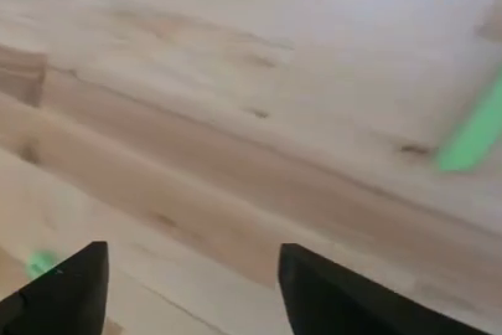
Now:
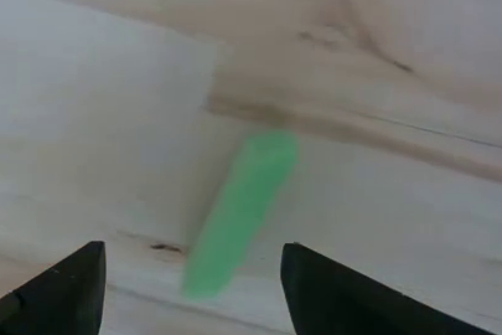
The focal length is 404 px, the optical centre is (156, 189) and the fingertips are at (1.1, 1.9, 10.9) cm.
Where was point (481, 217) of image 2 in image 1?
out of view
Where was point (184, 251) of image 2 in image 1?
[431, 152]
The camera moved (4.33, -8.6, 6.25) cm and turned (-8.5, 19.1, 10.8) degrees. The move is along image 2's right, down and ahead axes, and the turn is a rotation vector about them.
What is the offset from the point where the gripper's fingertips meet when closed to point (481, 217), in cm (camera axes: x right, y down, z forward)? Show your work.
Match in image 1: out of view, so can't triangulate
Depth by eye: about 12.6 cm
Right of the camera: about 10.3 cm
Down from the camera: about 0.9 cm
Offset = (right, down, depth) - fingertips = (10.3, 0.9, 12.6) - (1.1, 1.9, 10.9) = (9.2, -1.0, 1.7) cm
Between the fingers? no
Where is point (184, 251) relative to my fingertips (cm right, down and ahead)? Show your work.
Match in image 1: (431, 152)
Lens distortion: small
With the camera's turn undone = (431, 152) rotated by (8.5, -19.1, -10.8) degrees = (256, 66)
Disparity in y = 66 - 251 = -185 px
Pixels from centre = 66 - 189 = -123 px
Depth = (focal length * move down - pixels from centre * move ahead) / disparity = (404 * (-8.6) - (-123) * 6.25) / (-185) = (-3474.4 - (-768.75)) / (-185) = -2705.65 / (-185) = 14.6 cm
Right of the camera = (x - centre x) * depth / focal length = (184 - 156) * 14.6 / 404 = 1.0 cm
Down from the camera = (y - centre y) * depth / focal length = (251 - 189) * 14.6 / 404 = 2.2 cm
Offset = (right, down, depth) - fingertips = (1.0, 2.2, 14.6) - (1.1, 1.9, 10.9) = (-0.1, 0.3, 3.7) cm
Between the fingers? no
